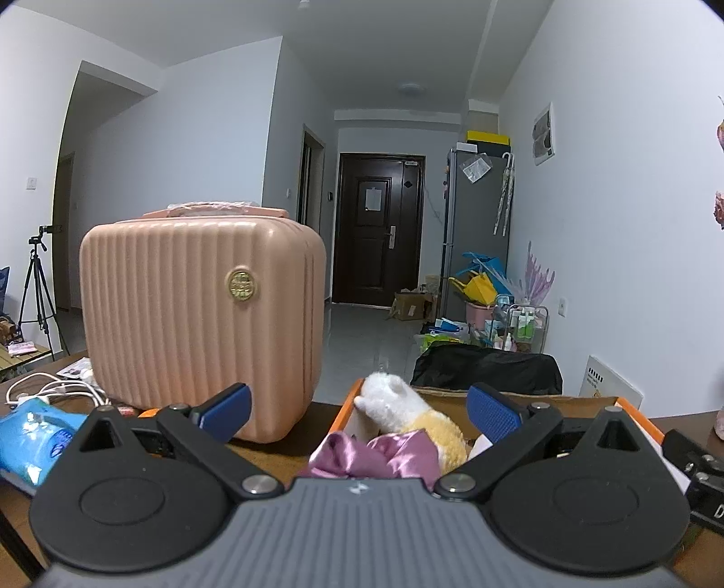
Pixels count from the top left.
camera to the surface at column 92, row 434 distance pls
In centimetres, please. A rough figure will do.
7 centimetres
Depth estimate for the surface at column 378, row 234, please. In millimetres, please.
4601 millimetres
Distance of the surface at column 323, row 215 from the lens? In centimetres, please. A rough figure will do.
410 centimetres
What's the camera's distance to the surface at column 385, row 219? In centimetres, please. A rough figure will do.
455 centimetres
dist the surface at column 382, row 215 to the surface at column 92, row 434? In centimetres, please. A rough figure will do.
466 centimetres
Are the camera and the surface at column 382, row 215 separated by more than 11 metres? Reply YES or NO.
NO
